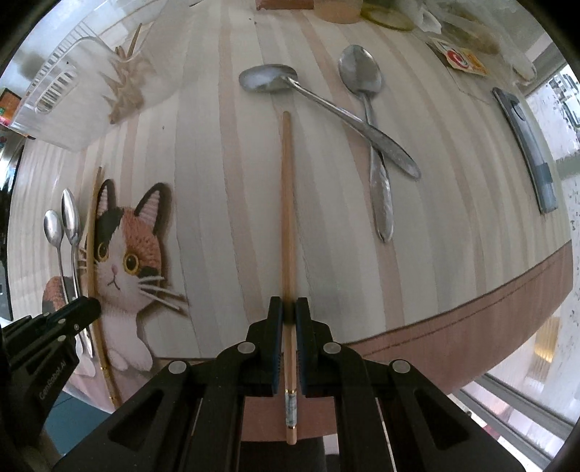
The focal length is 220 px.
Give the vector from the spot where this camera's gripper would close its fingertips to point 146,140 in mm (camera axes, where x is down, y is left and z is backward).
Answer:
(-117, 111, -2)

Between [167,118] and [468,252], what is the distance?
9.24 inches

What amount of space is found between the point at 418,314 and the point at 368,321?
0.033 meters

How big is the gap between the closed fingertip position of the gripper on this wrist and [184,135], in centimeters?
13.5

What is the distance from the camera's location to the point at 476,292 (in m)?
0.111

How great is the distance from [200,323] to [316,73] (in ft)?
0.615

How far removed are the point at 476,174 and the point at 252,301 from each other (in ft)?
0.590

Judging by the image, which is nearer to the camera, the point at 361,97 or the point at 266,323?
the point at 266,323

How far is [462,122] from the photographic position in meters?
0.121

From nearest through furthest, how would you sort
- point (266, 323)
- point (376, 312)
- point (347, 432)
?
point (347, 432) → point (266, 323) → point (376, 312)

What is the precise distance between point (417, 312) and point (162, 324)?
157 mm

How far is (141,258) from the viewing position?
124 mm

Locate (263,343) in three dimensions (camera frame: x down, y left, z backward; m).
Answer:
(0.036, 0.010, -0.077)

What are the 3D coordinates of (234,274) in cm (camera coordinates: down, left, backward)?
(1.6, 3.1, -12.0)

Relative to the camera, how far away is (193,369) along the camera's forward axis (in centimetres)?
6.4

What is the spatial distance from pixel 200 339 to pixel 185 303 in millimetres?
23

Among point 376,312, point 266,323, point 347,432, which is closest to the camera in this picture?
point 347,432

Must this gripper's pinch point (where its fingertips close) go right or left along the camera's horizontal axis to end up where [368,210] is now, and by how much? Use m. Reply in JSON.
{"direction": "right", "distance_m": 0.043}

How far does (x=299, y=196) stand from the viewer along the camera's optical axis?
0.400 ft

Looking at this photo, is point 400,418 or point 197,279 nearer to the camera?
point 400,418

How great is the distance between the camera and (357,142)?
123mm

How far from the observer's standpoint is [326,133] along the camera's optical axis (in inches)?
4.89

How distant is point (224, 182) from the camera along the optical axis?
0.410 ft

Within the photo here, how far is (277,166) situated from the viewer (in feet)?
0.408

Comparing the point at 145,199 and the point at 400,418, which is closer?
the point at 400,418

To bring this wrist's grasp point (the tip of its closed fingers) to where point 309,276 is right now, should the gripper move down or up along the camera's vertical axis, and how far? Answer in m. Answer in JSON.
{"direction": "up", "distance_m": 0.020}

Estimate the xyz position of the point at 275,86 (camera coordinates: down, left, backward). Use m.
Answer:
(-0.110, 0.011, -0.126)
